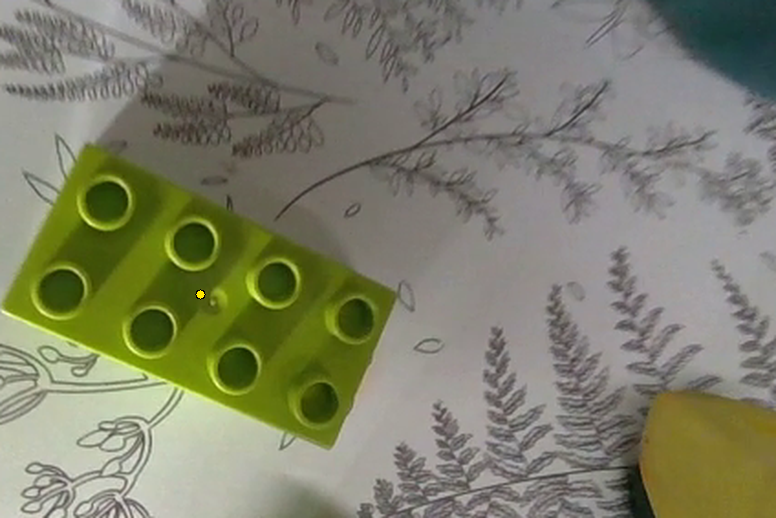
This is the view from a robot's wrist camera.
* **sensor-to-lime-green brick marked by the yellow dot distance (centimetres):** 12.3
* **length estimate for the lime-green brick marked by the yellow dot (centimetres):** 6.2
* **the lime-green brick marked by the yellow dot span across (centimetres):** 3.0
